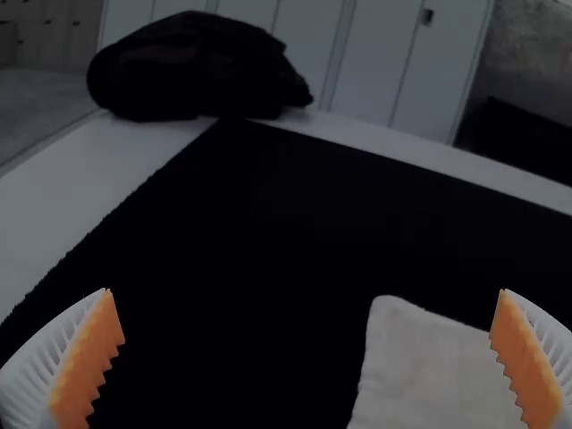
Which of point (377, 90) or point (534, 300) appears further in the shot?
point (377, 90)

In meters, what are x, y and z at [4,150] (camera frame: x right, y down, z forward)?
(-1.685, -0.399, 2.164)

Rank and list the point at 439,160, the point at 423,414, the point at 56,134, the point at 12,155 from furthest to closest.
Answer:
1. the point at 56,134
2. the point at 12,155
3. the point at 439,160
4. the point at 423,414

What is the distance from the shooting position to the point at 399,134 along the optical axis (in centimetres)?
108.5

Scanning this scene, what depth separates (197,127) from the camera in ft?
2.785

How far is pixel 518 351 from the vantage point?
10.7cm

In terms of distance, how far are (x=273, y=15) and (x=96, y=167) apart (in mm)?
3038

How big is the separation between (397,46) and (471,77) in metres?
0.586

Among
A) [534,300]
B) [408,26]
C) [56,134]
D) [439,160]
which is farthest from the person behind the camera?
[408,26]

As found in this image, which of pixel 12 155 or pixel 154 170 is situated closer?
pixel 154 170

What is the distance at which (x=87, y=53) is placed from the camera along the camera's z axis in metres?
3.608

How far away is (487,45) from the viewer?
3.566 metres

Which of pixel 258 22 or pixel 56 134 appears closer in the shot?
pixel 56 134

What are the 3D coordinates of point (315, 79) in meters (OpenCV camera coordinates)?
(0.023, -1.050, 3.491)

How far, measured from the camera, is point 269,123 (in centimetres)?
94.9

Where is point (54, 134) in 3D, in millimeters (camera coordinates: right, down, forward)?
(-1518, -525, 2496)

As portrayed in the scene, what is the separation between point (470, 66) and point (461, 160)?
256.5cm

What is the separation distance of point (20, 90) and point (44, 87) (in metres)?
0.231

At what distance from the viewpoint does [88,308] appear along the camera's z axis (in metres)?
0.109

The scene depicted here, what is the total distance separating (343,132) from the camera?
3.268 feet

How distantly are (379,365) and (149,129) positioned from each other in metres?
0.589

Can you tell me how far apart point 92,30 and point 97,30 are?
0.059 m

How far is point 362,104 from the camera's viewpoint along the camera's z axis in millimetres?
3524
